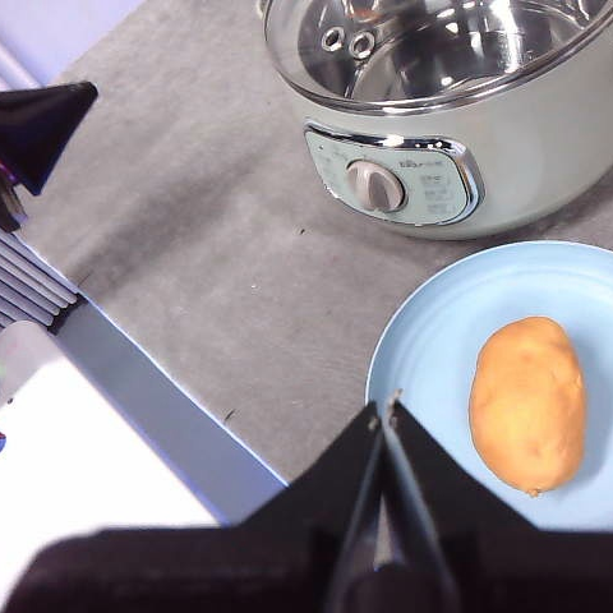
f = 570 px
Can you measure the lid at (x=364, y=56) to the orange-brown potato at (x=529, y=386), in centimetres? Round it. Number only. 31
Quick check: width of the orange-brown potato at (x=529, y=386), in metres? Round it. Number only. 0.06
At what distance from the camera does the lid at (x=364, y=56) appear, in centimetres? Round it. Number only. 46
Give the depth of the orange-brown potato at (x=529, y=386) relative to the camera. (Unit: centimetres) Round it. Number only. 29
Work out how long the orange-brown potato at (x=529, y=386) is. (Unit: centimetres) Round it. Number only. 9
